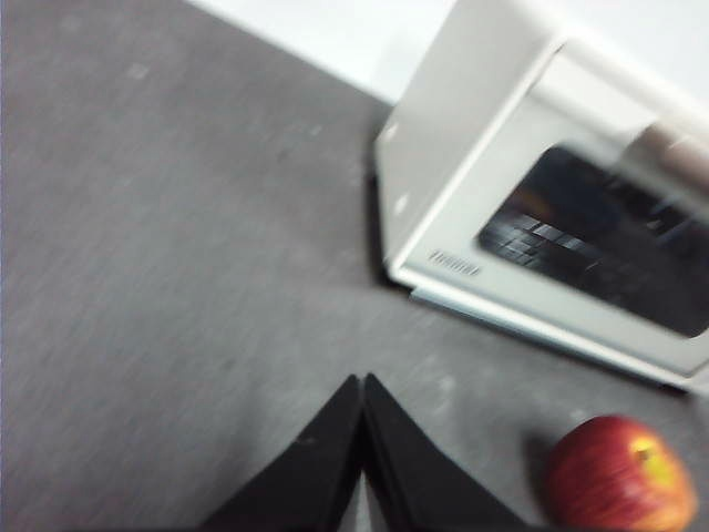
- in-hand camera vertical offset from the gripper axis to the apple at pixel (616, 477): 13.5 centimetres down.
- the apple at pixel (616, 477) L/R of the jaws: Right.
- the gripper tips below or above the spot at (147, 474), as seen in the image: Above.
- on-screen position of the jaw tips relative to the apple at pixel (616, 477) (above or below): Above.
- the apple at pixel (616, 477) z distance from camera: 27.9 centimetres.
